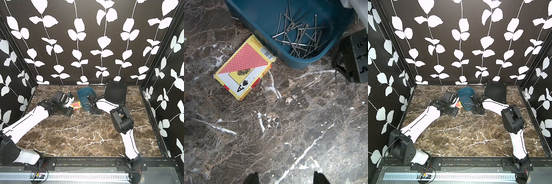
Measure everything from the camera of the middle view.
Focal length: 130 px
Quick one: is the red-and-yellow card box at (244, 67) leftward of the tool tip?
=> Yes.
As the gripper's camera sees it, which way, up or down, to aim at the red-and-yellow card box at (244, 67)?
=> Up.
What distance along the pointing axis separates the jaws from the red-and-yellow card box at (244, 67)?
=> Roughly 188 mm.
